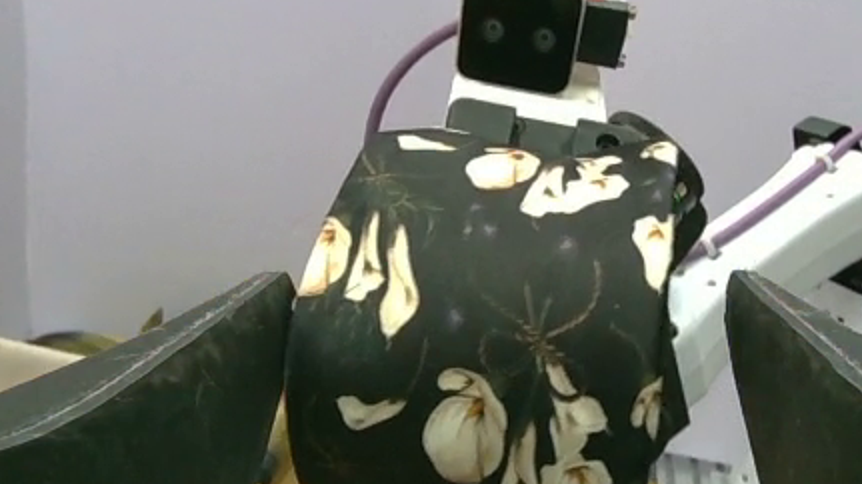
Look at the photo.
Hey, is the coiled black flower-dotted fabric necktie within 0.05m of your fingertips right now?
Yes
